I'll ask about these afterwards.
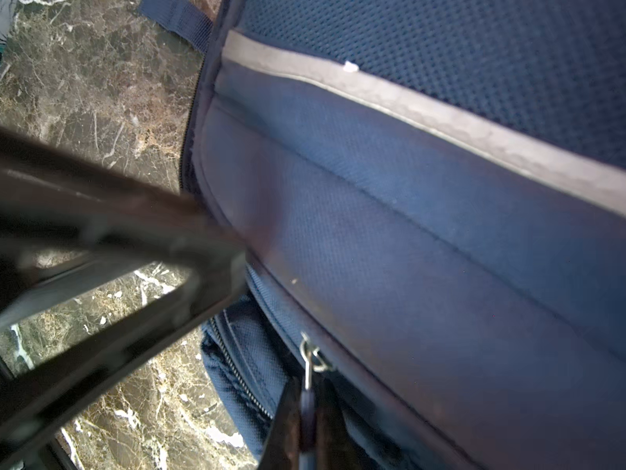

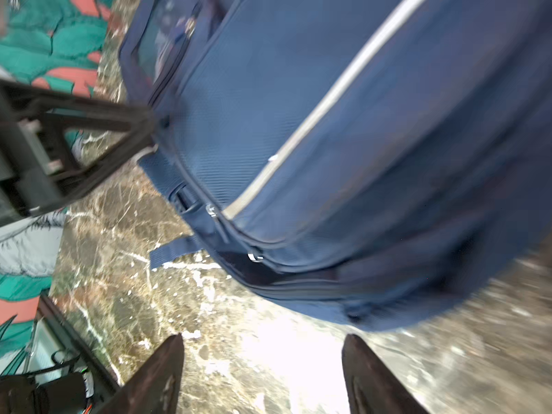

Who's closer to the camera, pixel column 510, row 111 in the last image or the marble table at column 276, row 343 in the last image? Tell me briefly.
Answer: Pixel column 510, row 111 in the last image, I think.
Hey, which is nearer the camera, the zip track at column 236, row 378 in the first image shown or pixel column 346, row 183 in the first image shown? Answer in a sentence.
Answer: That would be pixel column 346, row 183 in the first image shown.
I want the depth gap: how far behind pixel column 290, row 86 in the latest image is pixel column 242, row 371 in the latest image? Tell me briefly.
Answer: 8.0 cm, approximately.
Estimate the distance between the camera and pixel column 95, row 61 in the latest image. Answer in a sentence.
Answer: Pixel column 95, row 61 in the latest image sits about 55.6 cm away.
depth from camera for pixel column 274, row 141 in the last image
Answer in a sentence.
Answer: I'd say 17.2 cm.
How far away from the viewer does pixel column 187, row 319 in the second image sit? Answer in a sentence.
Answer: It's 29.4 cm away.
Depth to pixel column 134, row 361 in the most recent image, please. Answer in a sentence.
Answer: I'd estimate 33.4 cm.
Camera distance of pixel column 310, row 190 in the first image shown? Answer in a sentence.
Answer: I'd estimate 7.6 cm.
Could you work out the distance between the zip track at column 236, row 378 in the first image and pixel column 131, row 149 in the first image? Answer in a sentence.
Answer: I get 21.8 cm.
